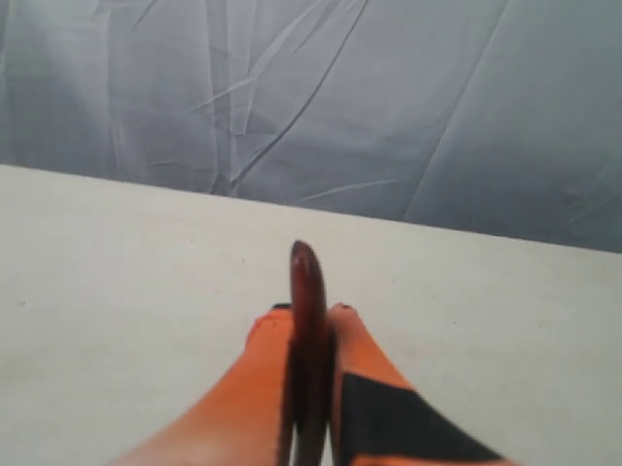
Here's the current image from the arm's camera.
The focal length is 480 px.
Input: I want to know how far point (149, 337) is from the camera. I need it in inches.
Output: 12.9in
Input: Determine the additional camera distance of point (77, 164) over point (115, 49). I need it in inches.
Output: 3.0in
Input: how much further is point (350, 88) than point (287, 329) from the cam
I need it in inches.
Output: 17.7in
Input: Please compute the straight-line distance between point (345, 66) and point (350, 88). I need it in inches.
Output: 1.1in
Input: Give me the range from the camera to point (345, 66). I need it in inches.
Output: 21.0in
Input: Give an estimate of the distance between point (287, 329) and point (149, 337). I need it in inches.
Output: 10.1in
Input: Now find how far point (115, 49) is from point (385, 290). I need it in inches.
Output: 14.4in
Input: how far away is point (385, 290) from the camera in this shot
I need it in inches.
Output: 16.9in
